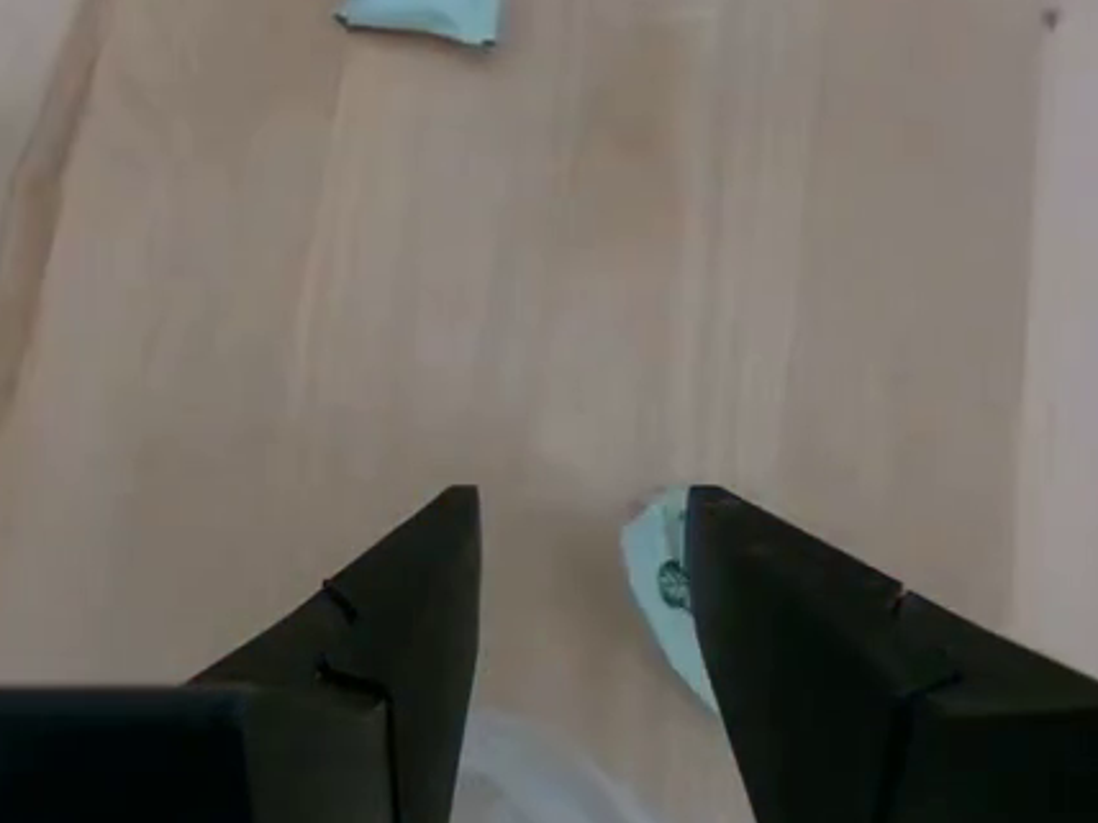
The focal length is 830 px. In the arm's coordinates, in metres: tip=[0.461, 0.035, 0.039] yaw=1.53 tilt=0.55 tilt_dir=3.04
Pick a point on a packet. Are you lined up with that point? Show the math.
Packet: pixel (663, 583)
Spot straight below the gripper: (550, 522)
Gap right in the image: about 0.020 m
Gap up in the image: about -0.011 m
Image right, in the arm's axes = (cos(yaw), sin(yaw)) = (cos(1.53), sin(1.53)) = (0.041, 0.999)
Image up, in the arm's axes = (-sin(yaw), cos(yaw)) = (-0.999, 0.041)
Move = gap right * image right + gap up * image up = 0.020 * (0.041, 0.999) + (-0.011) * (-0.999, 0.041) = (0.012, 0.020) m
Goal = tip + move = (0.461, 0.035) + (0.012, 0.020) = (0.473, 0.055) m
Distance to move = sqrt(0.012^2 + 0.020^2) = 0.023 m
Lined up (within 0.02 m)? 0.023 >= 0.02, so no
